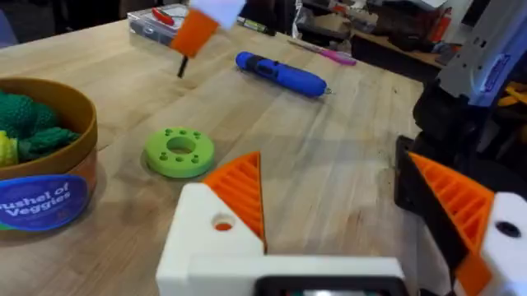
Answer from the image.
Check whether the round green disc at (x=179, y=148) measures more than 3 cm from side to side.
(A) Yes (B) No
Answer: A
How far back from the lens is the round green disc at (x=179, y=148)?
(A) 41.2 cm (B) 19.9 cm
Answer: A
